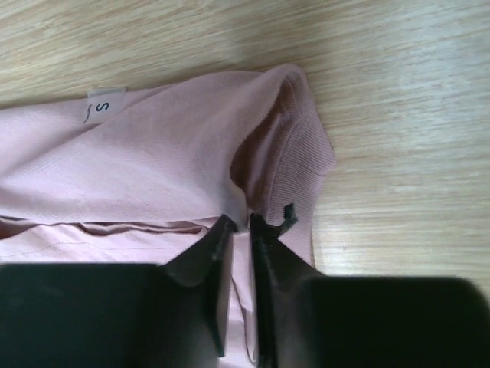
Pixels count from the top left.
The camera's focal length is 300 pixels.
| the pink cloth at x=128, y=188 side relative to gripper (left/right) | Left |
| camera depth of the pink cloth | 15.7 centimetres |
